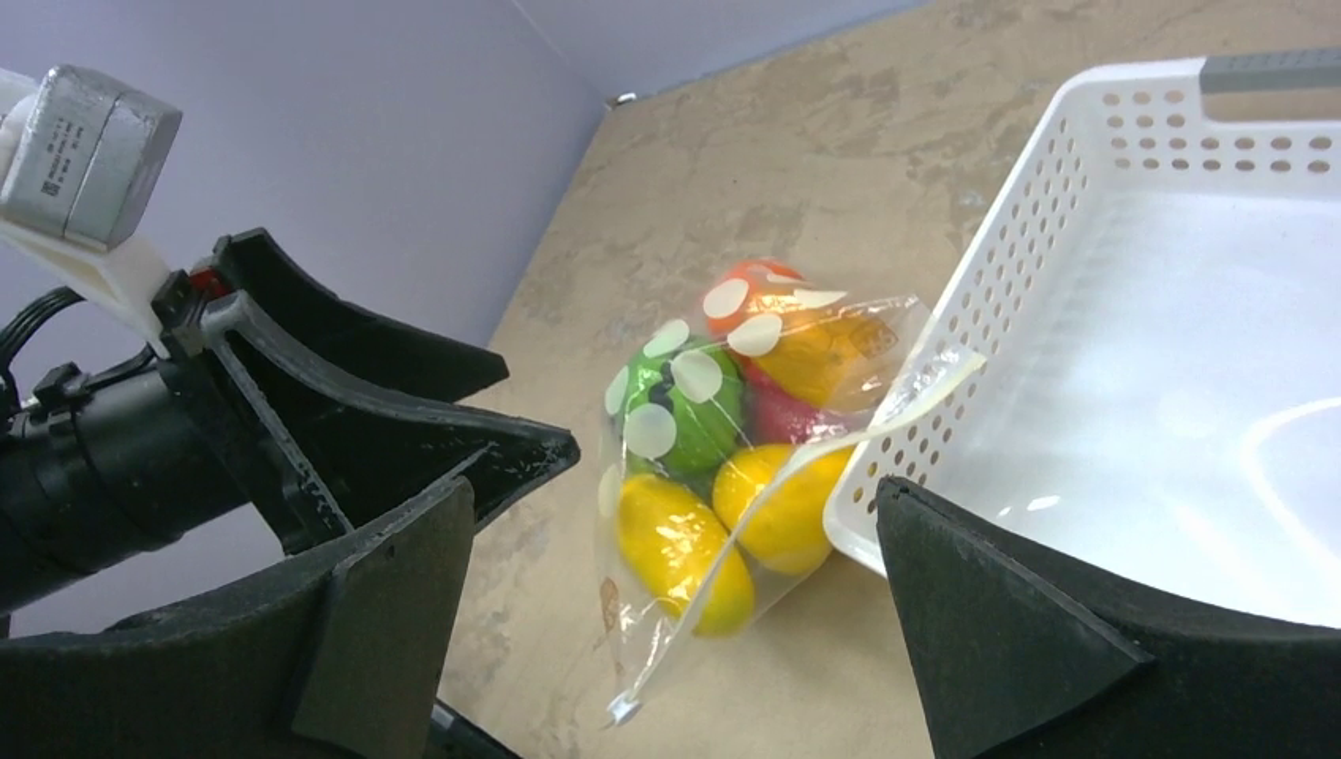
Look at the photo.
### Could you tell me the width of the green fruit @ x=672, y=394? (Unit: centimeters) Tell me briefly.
The width of the green fruit @ x=672, y=394 is 7.2 cm.

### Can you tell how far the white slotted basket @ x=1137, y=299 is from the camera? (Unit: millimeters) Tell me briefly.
The distance from the camera to the white slotted basket @ x=1137, y=299 is 379 mm.

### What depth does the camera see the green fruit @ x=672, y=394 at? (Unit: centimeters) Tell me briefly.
The range from the camera to the green fruit @ x=672, y=394 is 36.7 cm.

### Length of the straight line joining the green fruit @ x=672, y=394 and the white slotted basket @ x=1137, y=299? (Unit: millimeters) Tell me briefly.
The straight-line distance between the green fruit @ x=672, y=394 and the white slotted basket @ x=1137, y=299 is 264 mm.

